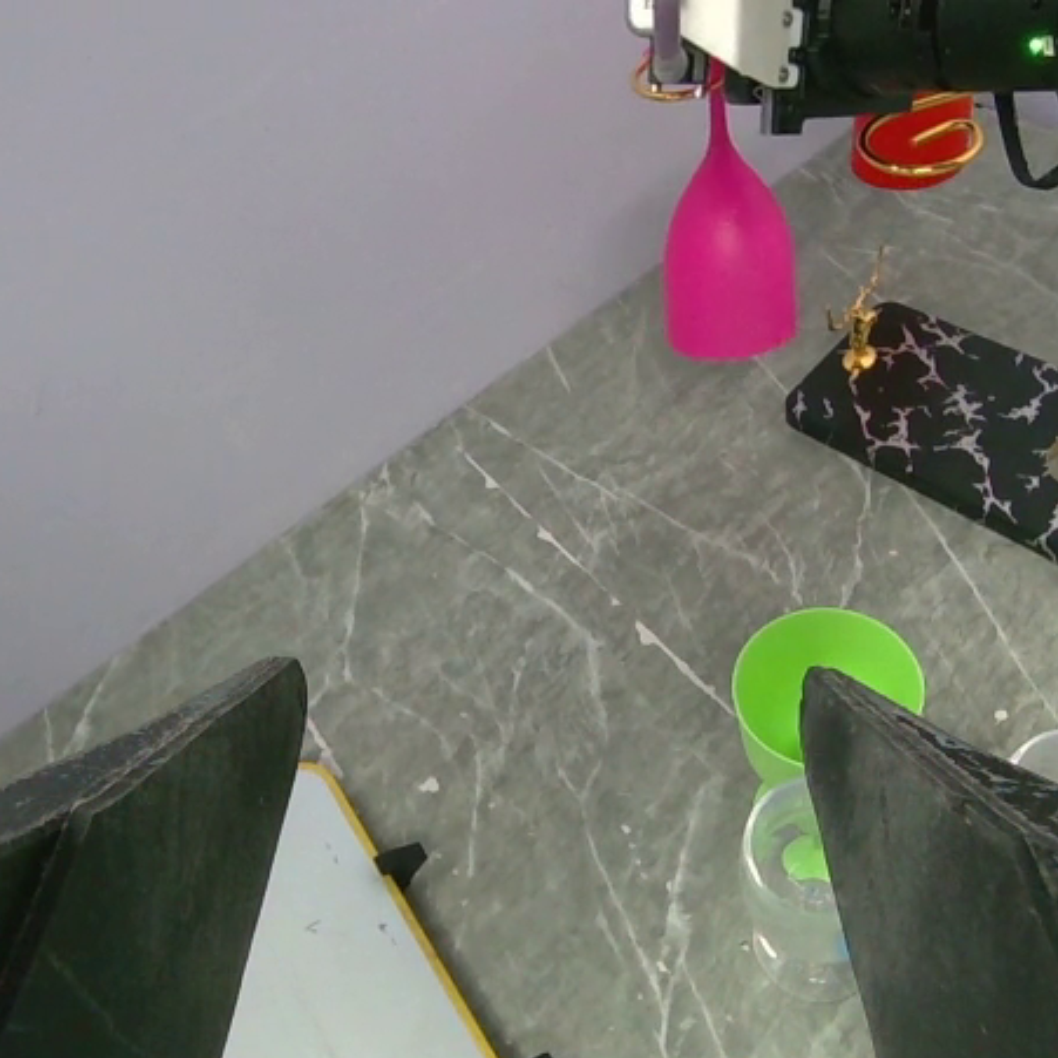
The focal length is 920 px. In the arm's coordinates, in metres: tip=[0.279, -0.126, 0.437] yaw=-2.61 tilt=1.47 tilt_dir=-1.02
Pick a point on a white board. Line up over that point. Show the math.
White board: pixel (355, 1033)
Going straight down, the gripper lands at: (734, 1040)
Gap right in the picture ≈ -0.194 m
Gap up in the picture ≈ 0.000 m
Picture right, in the arm's axes = (cos(yaw), sin(yaw)) = (cos(-2.61), sin(-2.61)) = (-0.862, -0.507)
Picture up, in the arm's axes = (-sin(yaw), cos(yaw)) = (0.507, -0.862)
Move = gap right * picture right + gap up * picture up = -0.194 * (-0.862, -0.507) + 0.000 * (0.507, -0.862) = (0.167, 0.098) m
New position = tip + move = (0.279, -0.126) + (0.167, 0.098) = (0.446, -0.028) m
Length of the move = sqrt(0.167^2 + 0.098^2) = 0.194 m
Lined up already (within 0.02 m)? 0.194 >= 0.02, so no
